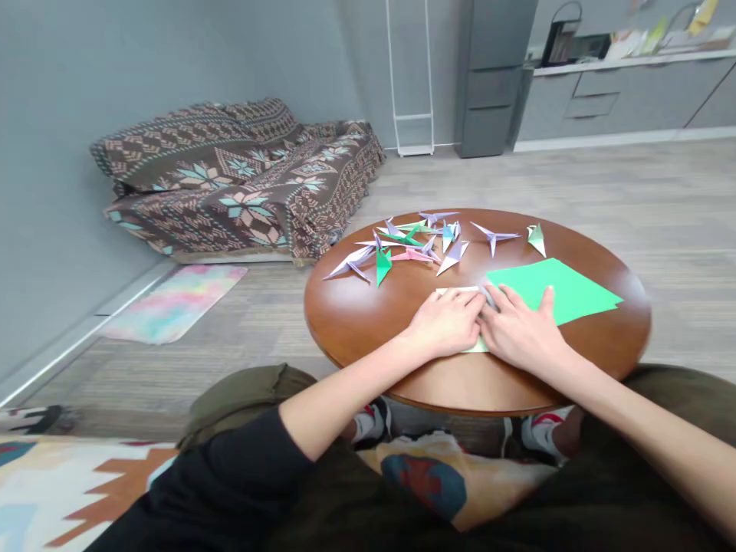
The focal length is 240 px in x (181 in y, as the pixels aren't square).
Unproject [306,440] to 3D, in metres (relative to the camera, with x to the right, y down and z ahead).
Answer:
(-0.055, 0.205, 0.238)

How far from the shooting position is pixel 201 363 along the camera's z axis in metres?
1.155

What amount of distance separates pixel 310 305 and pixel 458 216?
43.7 cm

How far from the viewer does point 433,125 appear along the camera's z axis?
3041 mm

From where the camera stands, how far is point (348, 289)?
0.471m

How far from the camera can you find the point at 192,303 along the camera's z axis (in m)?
1.463

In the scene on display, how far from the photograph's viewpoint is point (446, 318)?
1.008 feet

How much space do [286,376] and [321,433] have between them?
0.542ft

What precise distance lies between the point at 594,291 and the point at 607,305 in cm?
3.7

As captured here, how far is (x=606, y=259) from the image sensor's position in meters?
0.388

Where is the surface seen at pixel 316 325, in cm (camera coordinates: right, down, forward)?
(-8.0, 10.6, 41.0)

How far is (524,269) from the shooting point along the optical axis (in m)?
0.413

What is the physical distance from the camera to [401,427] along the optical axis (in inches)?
28.47

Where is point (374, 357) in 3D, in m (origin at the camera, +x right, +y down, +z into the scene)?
(0.009, 0.129, 0.288)

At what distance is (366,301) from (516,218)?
1.556ft

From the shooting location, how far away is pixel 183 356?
122.1 cm
